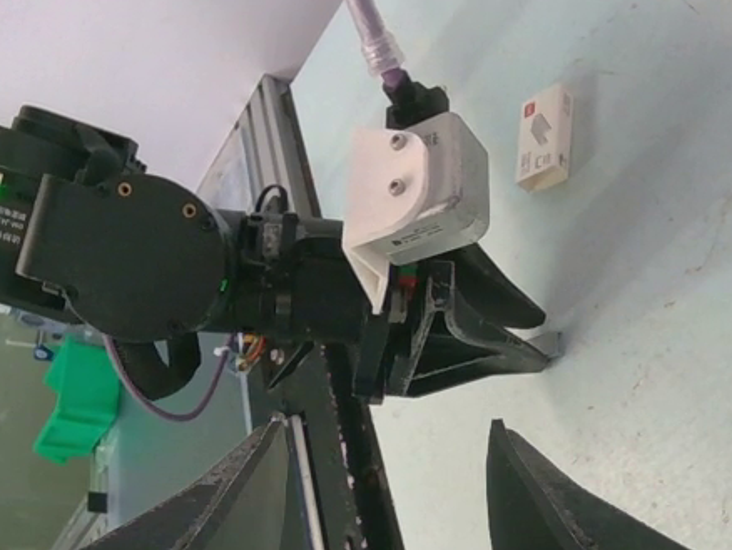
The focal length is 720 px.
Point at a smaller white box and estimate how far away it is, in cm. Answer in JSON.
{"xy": [545, 121], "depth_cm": 41.0}
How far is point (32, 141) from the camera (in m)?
0.29
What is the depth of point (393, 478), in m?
0.47
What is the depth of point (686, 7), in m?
0.37
